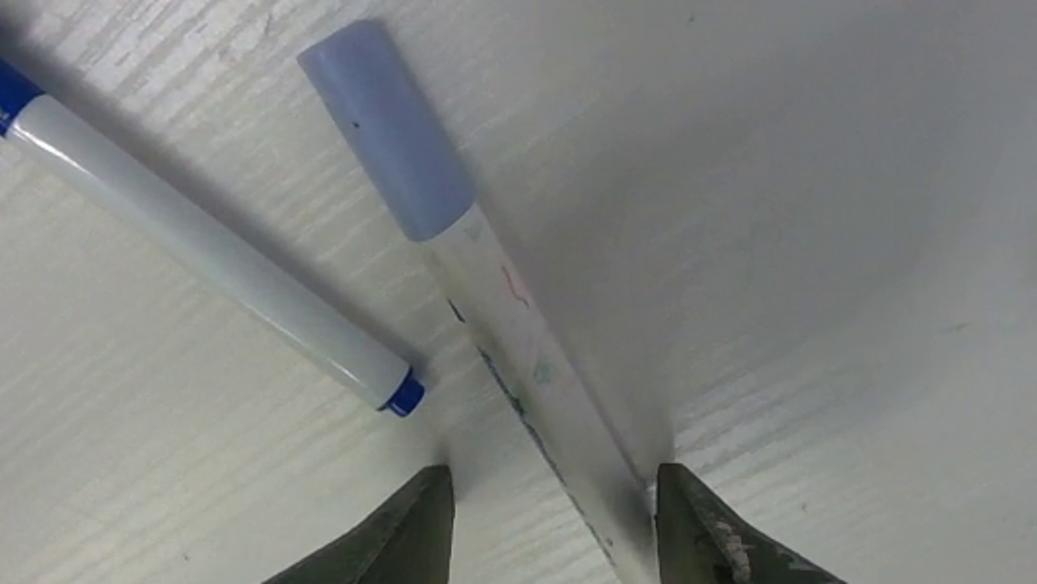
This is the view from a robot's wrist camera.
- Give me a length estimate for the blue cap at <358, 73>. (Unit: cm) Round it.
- Estimated 3 centimeters.
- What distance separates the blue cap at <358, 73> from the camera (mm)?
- It's about 106 millimeters away.
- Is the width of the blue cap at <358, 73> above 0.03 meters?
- No
